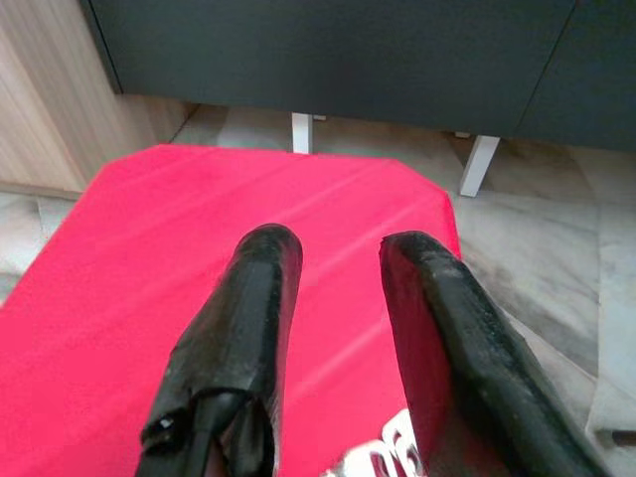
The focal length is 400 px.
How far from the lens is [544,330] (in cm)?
71.1

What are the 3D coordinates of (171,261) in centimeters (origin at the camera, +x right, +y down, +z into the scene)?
(-8.4, 1.5, 22.8)

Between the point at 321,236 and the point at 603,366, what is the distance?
0.675 m

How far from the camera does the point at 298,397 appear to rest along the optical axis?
6.93 inches

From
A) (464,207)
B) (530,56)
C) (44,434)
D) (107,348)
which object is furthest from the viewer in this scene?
(464,207)

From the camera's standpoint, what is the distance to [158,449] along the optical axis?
57 mm

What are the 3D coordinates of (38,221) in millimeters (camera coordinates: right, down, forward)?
(-607, -32, 865)

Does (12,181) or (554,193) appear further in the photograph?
(554,193)

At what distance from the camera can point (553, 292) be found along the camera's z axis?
0.768 metres

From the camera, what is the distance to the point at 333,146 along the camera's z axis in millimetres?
1063

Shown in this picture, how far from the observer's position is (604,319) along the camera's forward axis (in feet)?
2.396

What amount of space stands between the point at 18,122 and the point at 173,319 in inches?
27.59

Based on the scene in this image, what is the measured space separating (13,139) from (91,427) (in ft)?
2.496

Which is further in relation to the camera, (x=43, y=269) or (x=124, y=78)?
(x=124, y=78)

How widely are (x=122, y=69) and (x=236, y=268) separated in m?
0.844

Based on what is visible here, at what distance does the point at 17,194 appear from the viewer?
3.009 ft

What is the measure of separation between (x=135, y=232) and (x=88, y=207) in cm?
4.6

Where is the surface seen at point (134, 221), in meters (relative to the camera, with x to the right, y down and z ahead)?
(-0.116, -0.009, 0.253)

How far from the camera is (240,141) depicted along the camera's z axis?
1.081 meters

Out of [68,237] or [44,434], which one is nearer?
[44,434]

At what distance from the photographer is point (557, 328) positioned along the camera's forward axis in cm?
71.5

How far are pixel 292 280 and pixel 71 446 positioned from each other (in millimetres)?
150

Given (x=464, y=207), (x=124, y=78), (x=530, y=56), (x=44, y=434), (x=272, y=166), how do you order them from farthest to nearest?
1. (x=464, y=207)
2. (x=124, y=78)
3. (x=530, y=56)
4. (x=272, y=166)
5. (x=44, y=434)
